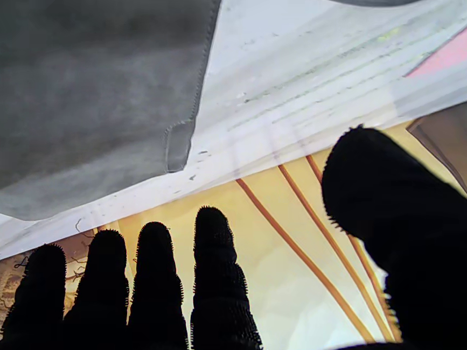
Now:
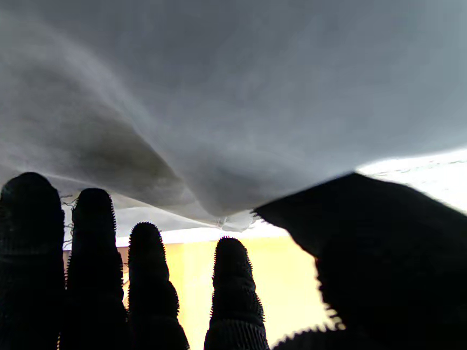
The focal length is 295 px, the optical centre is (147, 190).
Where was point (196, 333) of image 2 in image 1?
hidden
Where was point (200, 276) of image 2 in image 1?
hidden
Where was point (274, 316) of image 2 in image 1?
hidden
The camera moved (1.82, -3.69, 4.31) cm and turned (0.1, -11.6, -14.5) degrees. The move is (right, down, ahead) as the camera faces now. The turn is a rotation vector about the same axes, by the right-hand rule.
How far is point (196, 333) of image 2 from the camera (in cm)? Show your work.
Match in image 1: hidden, so can't triangulate
Depth by eye ≈ 39.7 cm
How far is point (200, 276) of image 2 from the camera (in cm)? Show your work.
Match in image 1: hidden, so can't triangulate
Depth by eye ≈ 42.9 cm
